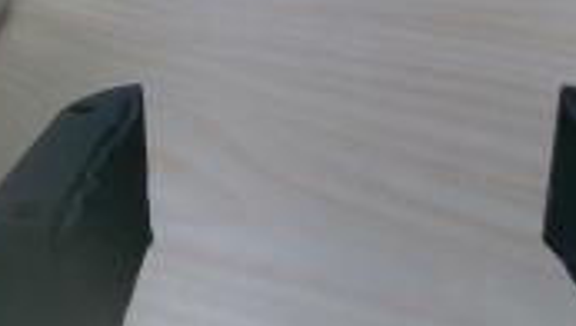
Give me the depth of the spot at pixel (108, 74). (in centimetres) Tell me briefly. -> The camera sees the spot at pixel (108, 74) at a depth of 24.9 cm.
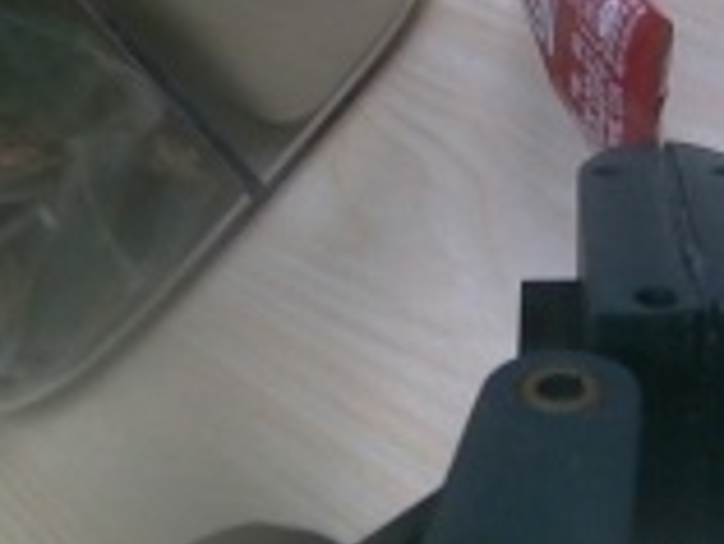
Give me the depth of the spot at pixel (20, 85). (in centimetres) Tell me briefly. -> The camera sees the spot at pixel (20, 85) at a depth of 17.1 cm.
